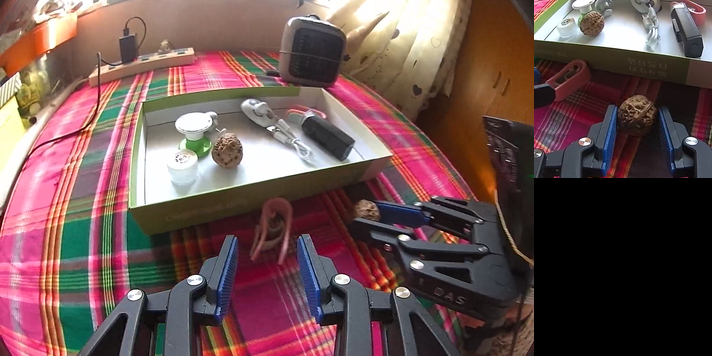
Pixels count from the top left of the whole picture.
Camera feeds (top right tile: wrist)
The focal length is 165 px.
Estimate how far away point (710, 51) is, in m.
0.161
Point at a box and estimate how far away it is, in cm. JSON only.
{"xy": [658, 71], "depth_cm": 13.6}
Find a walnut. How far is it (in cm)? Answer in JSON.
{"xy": [636, 117], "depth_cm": 10.7}
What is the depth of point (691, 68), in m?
0.122
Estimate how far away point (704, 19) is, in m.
0.187
